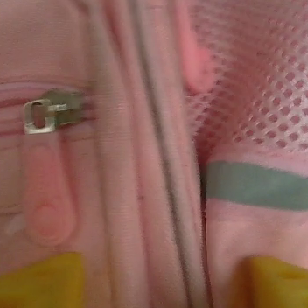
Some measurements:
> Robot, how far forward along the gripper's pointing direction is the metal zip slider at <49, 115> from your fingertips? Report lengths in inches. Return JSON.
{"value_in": 0.8}
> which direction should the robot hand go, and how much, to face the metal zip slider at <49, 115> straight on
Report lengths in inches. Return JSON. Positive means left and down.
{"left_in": 1.3, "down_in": -1.5}
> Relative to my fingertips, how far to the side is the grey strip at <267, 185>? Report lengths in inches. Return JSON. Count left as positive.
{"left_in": -1.0}
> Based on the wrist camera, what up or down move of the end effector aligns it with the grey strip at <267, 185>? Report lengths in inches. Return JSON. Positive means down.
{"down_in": -1.0}
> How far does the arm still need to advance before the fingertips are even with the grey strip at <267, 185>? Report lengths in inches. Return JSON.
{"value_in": 0.2}
